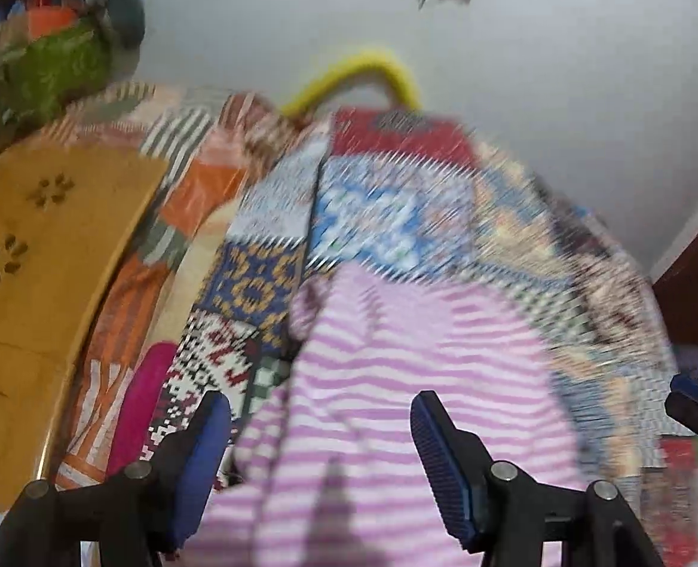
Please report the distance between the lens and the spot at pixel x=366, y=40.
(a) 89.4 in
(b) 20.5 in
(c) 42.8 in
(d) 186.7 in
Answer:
c
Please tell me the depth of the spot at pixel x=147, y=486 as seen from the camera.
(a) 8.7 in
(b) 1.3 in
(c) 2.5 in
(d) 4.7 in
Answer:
c
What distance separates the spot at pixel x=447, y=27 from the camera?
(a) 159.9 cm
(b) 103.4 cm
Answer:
b
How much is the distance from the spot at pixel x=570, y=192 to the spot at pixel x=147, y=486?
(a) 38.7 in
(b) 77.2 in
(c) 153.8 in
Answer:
b
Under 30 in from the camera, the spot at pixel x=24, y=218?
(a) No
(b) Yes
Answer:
b
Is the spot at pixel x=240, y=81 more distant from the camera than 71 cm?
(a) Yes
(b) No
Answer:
a
